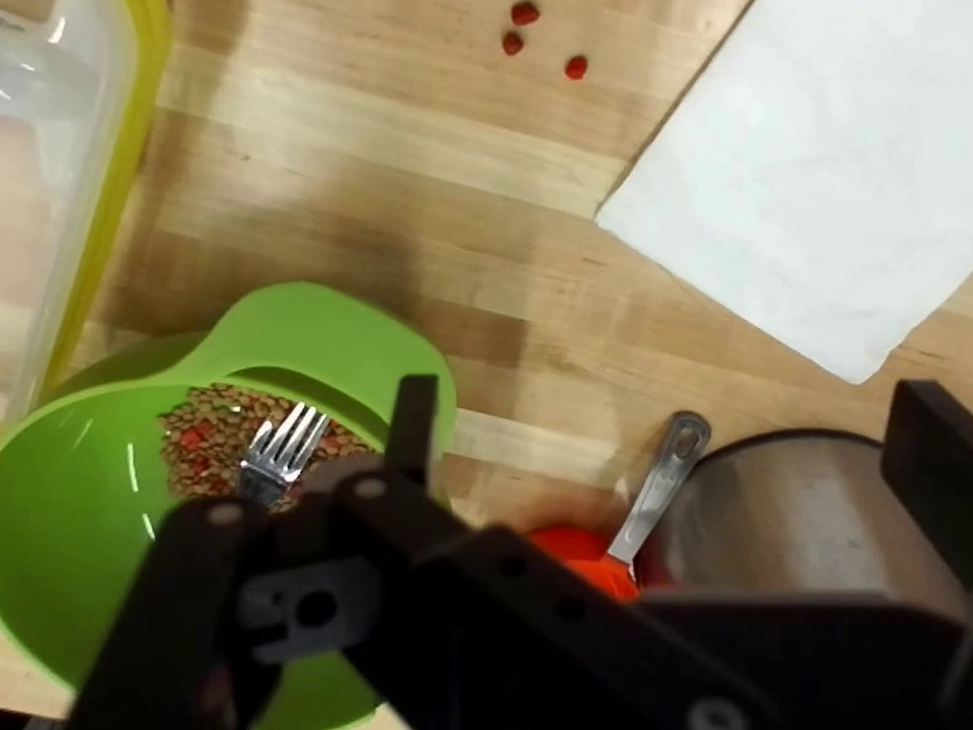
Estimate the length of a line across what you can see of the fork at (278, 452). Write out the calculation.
Real span: about 2.6 cm
Opposite edges: (254, 438), (304, 467)
Span in the image = sqrt((304 - 254)^2 + (467 - 438)^2) = 58 px
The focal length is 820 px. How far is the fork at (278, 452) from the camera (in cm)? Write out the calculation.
Depth = focal length * real span / span in the image = 820 * 2.6 / 58 = 36.8 cm
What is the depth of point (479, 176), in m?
0.33
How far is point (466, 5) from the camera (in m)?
0.30
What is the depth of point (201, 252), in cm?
34.8
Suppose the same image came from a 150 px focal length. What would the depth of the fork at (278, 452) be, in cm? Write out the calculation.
Depth = focal length * real span / span in the image = 150 * 2.6 / 58 = 6.7 cm
